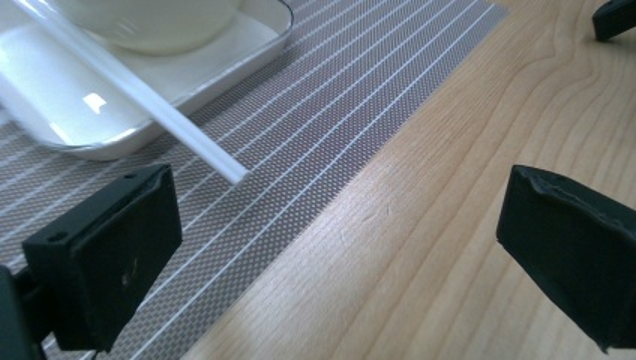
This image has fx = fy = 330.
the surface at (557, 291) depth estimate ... 7.3 centimeters.
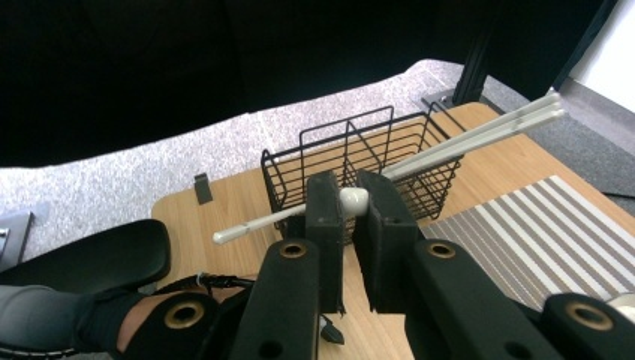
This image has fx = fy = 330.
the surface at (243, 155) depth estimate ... 143.6 centimeters.
